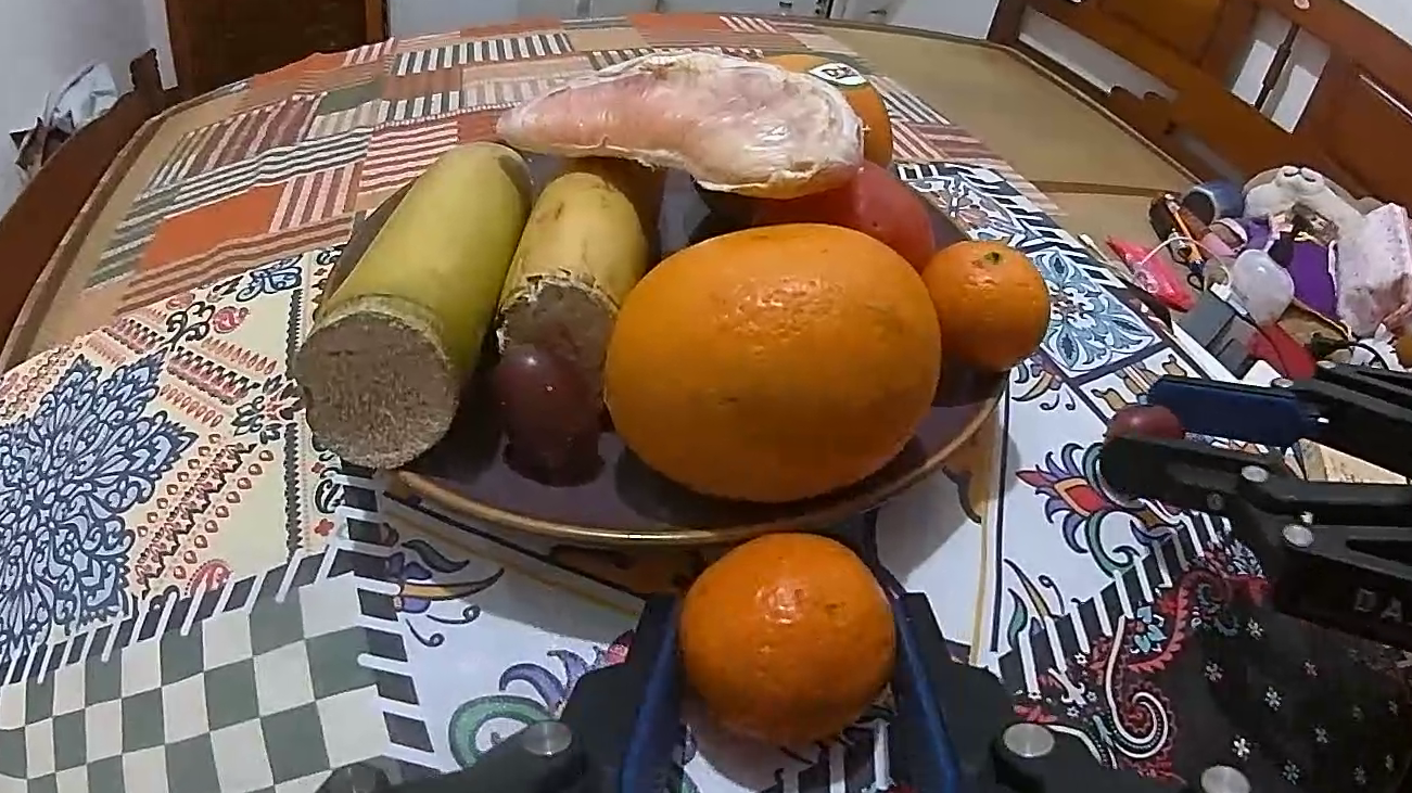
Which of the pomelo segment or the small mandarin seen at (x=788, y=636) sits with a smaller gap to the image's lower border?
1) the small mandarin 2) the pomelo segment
1
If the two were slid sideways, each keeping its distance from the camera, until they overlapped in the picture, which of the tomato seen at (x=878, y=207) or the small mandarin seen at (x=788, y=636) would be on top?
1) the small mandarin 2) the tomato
1
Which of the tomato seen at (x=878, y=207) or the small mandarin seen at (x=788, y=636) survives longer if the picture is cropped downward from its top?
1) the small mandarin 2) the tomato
1
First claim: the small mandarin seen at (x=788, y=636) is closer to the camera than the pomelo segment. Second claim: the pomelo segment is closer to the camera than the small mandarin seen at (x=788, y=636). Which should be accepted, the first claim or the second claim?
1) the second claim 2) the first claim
2
